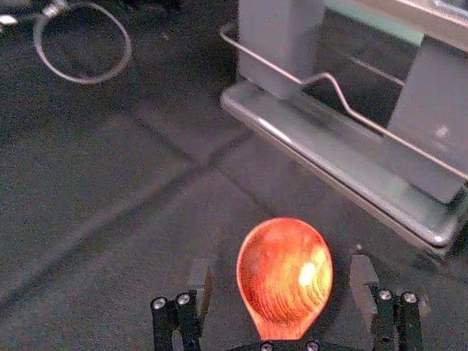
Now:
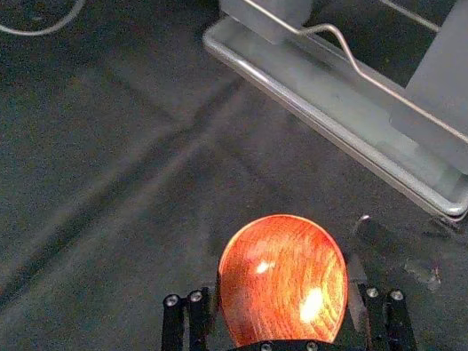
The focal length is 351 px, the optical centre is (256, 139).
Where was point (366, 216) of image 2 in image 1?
[359, 246]
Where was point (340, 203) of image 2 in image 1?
[336, 234]
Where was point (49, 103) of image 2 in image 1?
[82, 139]
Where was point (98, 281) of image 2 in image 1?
[106, 290]
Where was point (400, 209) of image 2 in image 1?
[390, 242]
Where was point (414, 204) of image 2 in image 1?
[403, 239]
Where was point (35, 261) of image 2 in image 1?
[49, 269]
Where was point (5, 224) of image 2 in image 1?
[27, 234]
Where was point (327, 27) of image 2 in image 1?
[325, 75]
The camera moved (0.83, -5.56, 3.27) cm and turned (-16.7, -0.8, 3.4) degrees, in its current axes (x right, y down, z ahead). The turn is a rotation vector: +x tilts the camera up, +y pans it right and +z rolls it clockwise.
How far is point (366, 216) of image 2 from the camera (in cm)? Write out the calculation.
Match in image 1: (359, 246)
Lens distortion: small
Corrected for the turn = (359, 246) rotated by (16.7, 0.8, -3.4) degrees = (363, 135)
Parallax in y = 135 − 216 = -81 px
Pixels from centre = 135 − 139 = -4 px
Depth = (focal length × move down − pixels from centre × move ahead) ÷ parallax = (351 × (-5.56) − (-4) × 3.27) ÷ (-81) = (-1951.56 − (-13.08)) ÷ (-81) = -1938.48 ÷ (-81) = 23.9 cm
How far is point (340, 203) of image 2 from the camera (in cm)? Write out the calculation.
Match in image 1: (336, 234)
Lens distortion: small
Corrected for the turn = (336, 234) rotated by (16.7, 0.8, -3.4) degrees = (341, 125)
Parallax in y = 125 − 203 = -78 px
Pixels from centre = 125 − 139 = -14 px
Depth = (focal length × move down − pixels from centre × move ahead) ÷ parallax = (351 × (-5.56) − (-14) × 3.27) ÷ (-78) = (-1951.56 − (-45.78)) ÷ (-78) = -1905.78 ÷ (-78) = 24.4 cm
